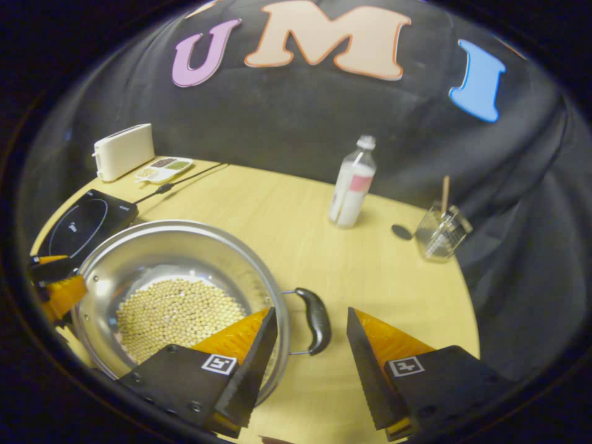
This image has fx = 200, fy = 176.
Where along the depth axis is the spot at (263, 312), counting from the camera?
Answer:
Roughly 0.137 metres.
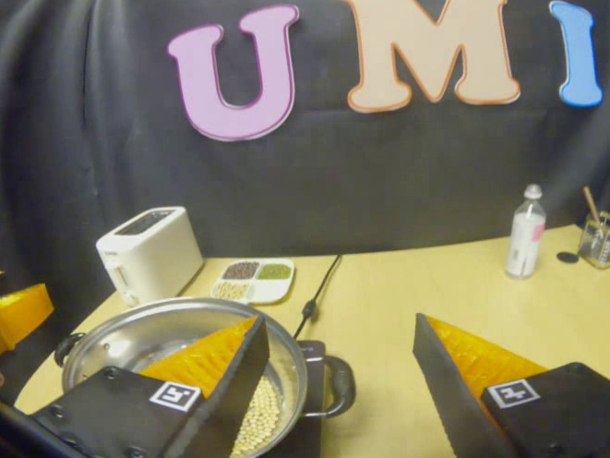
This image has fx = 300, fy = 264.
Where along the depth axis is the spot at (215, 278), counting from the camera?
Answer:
Roughly 0.620 metres.
